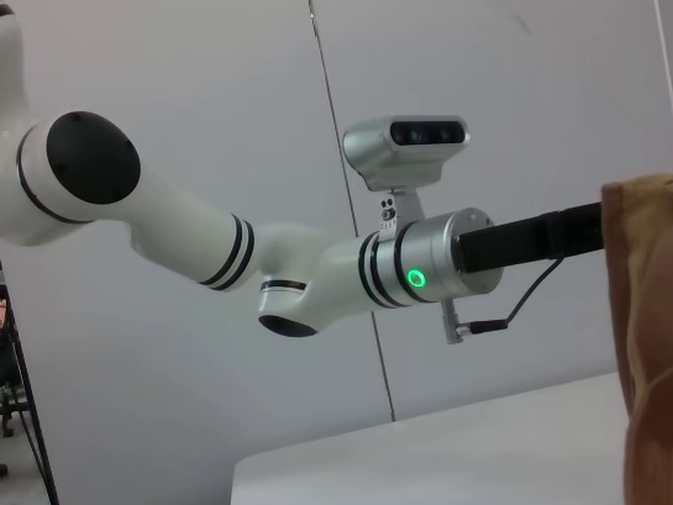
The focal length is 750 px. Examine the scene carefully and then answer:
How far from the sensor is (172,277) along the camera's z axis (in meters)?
0.845

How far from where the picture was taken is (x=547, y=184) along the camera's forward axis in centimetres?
89.3

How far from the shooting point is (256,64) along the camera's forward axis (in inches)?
33.50

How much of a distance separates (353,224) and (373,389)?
7.72 inches

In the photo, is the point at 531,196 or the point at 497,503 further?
the point at 531,196

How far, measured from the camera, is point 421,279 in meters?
0.490

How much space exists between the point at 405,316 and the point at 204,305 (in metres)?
0.234

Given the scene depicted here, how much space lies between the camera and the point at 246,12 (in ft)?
2.784

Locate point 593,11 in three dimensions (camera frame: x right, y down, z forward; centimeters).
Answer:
(30.1, -28.2, 89.2)

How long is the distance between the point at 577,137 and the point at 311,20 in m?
0.340

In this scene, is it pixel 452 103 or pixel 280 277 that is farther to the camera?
pixel 452 103

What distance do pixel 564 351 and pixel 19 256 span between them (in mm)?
635

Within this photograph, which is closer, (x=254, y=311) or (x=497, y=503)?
(x=497, y=503)

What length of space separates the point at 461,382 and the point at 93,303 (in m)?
0.433

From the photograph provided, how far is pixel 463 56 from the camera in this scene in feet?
2.877

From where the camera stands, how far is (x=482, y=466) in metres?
0.665

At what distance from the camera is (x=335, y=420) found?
0.869 m

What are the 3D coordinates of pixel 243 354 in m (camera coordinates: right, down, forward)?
(-0.107, 0.118, 0.857)

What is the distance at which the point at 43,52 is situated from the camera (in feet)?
2.701

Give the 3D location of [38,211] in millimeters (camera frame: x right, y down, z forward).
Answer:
(-188, -26, 477)

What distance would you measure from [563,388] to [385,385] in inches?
7.97
